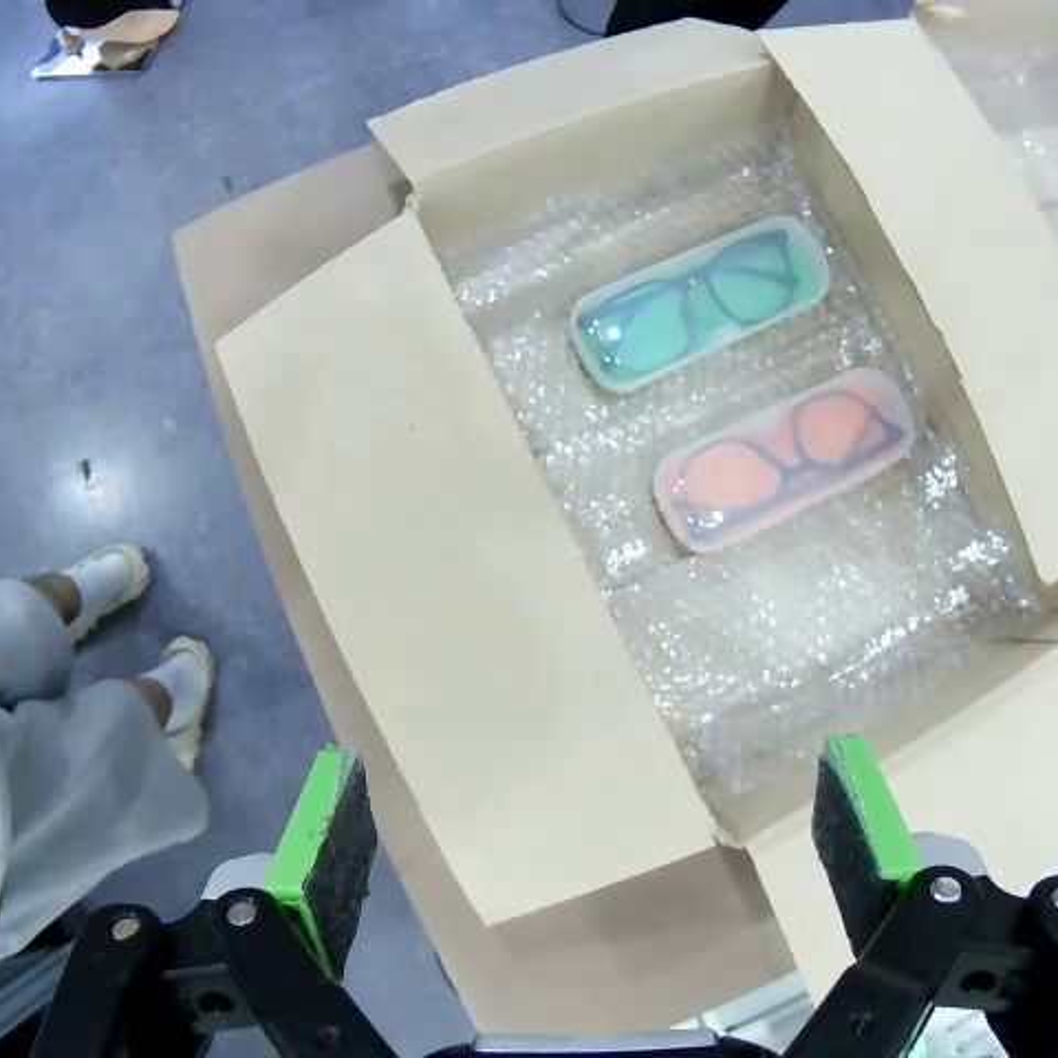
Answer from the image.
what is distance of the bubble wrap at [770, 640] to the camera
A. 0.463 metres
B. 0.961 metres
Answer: A
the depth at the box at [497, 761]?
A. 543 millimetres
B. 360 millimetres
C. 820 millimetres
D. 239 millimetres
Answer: B
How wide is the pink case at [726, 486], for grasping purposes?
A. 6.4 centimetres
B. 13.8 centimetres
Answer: A
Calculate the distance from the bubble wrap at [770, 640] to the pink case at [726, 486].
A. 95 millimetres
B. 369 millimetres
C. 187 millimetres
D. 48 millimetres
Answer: A
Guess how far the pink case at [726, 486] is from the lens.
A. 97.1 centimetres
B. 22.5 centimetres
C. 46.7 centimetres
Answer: C
